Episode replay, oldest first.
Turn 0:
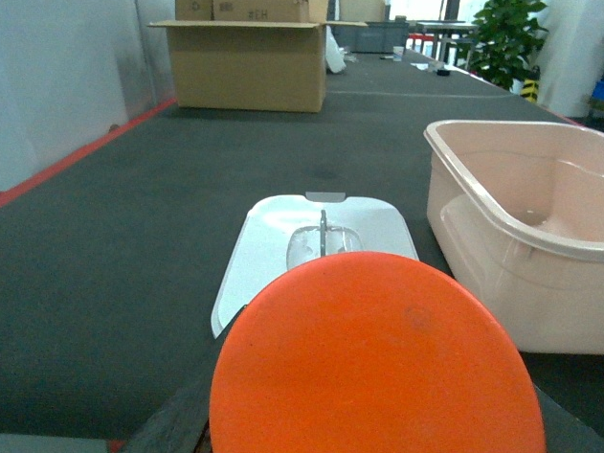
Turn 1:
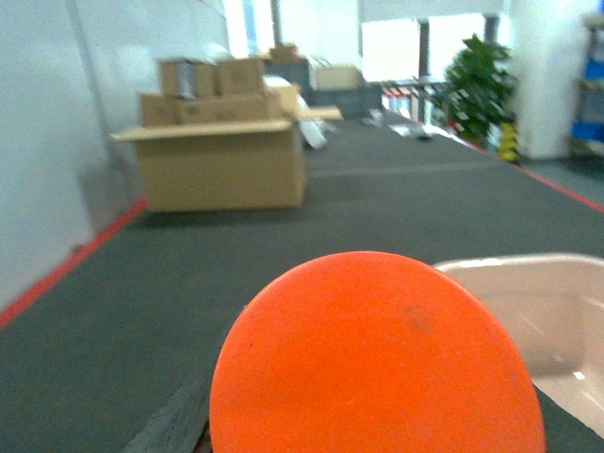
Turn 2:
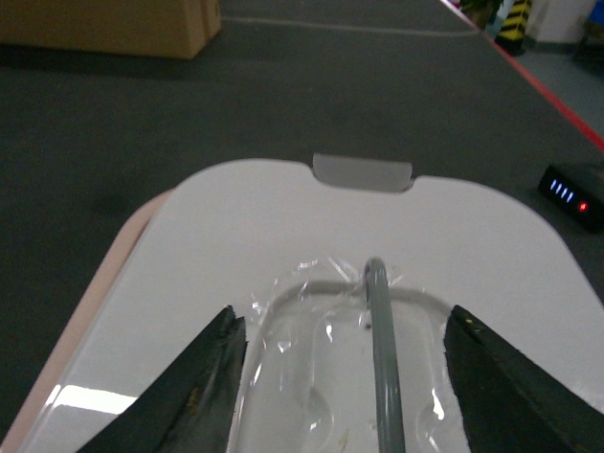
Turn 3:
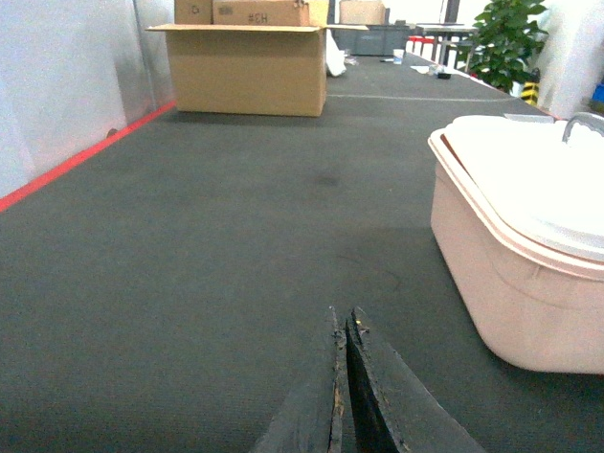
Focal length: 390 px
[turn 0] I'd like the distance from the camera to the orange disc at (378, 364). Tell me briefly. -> The orange disc at (378, 364) sits about 62 millimetres away.
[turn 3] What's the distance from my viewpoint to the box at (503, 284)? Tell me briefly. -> Looks like 320 millimetres.
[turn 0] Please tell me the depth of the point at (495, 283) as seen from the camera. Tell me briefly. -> It's 335 millimetres away.
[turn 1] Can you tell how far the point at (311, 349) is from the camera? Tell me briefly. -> 63 millimetres or so.
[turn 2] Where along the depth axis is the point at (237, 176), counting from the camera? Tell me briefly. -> That's 230 millimetres.
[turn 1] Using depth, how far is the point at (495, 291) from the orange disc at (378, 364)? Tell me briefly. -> roughly 432 millimetres
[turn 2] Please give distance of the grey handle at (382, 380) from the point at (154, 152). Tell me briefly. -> approx 522 millimetres
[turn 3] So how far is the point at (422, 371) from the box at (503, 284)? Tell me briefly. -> Somewhere around 109 millimetres.
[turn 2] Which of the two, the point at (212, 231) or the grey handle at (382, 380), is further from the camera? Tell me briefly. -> The point at (212, 231) lies farther out.
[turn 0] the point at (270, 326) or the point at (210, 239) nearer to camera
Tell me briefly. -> Pretty sure it's the point at (270, 326).
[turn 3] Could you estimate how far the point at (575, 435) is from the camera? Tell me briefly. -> 301 millimetres from the camera.
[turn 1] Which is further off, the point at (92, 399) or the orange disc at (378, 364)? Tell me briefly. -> The point at (92, 399), it's more distant.
